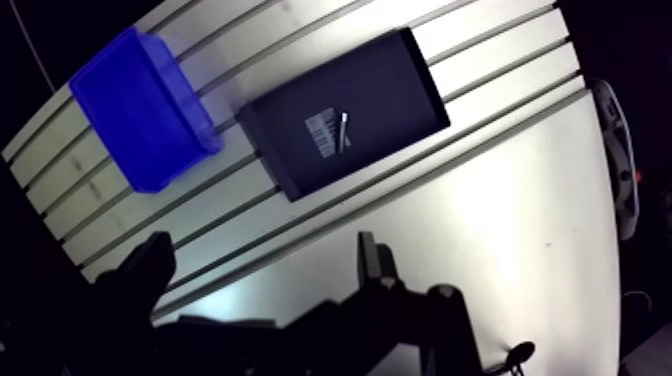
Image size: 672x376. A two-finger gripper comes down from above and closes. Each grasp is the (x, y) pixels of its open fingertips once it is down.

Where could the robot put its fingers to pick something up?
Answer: [[153, 87], [188, 75]]

